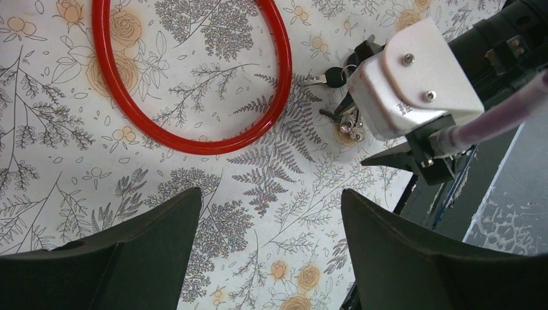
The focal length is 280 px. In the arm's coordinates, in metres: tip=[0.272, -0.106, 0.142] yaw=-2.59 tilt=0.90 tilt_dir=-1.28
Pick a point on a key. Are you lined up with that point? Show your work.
Key: pixel (333, 79)
Going straight down, the gripper lands at: (230, 174)
Gap right in the picture ≈ 0.108 m
Gap up in the picture ≈ 0.101 m
Picture right, in the arm's axes = (cos(yaw), sin(yaw)) = (cos(-2.59), sin(-2.59)) = (-0.852, -0.524)
Picture up, in the arm's axes = (-sin(yaw), cos(yaw)) = (0.524, -0.852)
Move = gap right × picture right + gap up × picture up = 0.108 × (-0.852, -0.524) + 0.101 × (0.524, -0.852) = (-0.039, -0.143) m
Target = tip + move = (0.272, -0.106) + (-0.039, -0.143) = (0.233, -0.249) m
Distance to move = √((-0.039)² + (-0.143)²) = 0.148 m
Lined up (within 0.02 m)? 0.148 ≥ 0.02, so no
